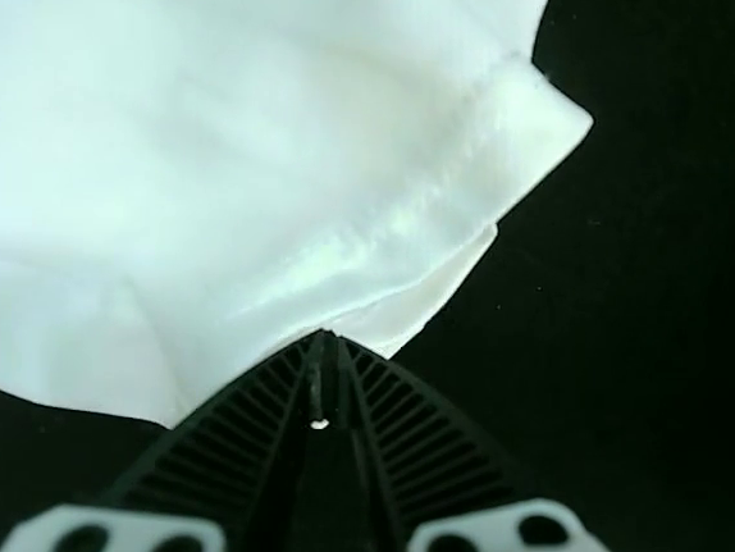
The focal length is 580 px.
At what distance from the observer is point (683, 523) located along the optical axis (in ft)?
0.729

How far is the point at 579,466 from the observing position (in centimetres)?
21.0

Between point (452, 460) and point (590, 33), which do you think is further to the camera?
point (590, 33)

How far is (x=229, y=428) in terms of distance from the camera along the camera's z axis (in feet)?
0.322

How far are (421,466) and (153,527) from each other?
4.0 centimetres

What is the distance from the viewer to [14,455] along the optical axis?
0.685 feet

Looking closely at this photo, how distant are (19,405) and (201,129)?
0.125 m

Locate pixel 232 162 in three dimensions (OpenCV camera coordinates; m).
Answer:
(-0.034, -0.029, 0.146)

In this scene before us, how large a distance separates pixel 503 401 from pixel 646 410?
0.155 feet

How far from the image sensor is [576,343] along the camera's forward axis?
0.187m

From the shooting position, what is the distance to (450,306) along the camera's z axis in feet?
0.596

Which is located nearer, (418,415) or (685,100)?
(418,415)

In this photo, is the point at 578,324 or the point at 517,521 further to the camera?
the point at 578,324

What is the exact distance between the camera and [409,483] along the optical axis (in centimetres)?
8.9

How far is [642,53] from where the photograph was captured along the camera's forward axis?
0.492 ft

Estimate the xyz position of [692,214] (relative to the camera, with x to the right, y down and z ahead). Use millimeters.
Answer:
(93, -18, 169)

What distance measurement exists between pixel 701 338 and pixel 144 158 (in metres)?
0.173

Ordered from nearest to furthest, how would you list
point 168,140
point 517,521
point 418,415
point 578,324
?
point 517,521
point 418,415
point 168,140
point 578,324

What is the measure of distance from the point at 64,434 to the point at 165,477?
142mm

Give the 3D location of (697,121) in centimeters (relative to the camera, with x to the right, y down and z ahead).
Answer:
(8.8, -4.2, 15.8)

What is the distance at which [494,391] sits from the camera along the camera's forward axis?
7.70 inches

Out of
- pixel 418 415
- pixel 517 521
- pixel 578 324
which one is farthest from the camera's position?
pixel 578 324
